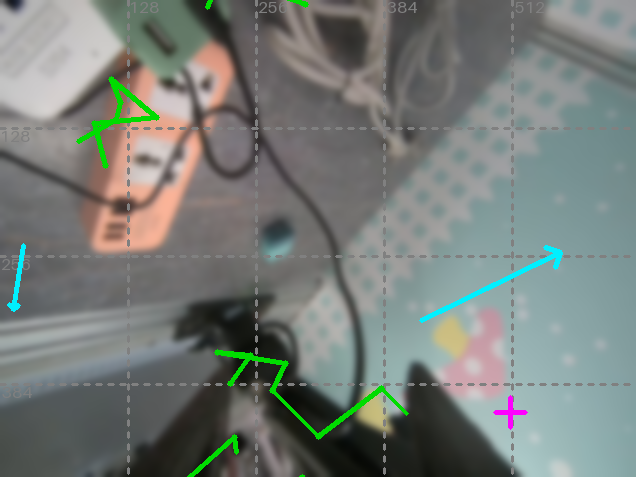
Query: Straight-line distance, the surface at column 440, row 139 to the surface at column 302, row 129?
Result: Approx. 42.4cm.
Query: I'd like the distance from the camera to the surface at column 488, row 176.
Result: Approx. 59.6cm.
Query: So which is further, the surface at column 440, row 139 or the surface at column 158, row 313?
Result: The surface at column 440, row 139.
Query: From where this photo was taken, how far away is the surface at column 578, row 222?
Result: Approx. 51.9cm.
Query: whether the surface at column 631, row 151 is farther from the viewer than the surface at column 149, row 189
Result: Yep.
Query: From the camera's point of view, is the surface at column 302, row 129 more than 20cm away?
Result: Yep.
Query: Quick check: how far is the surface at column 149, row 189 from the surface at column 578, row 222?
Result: Approx. 70.8cm.
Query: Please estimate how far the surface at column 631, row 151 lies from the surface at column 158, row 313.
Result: Approx. 84.1cm.
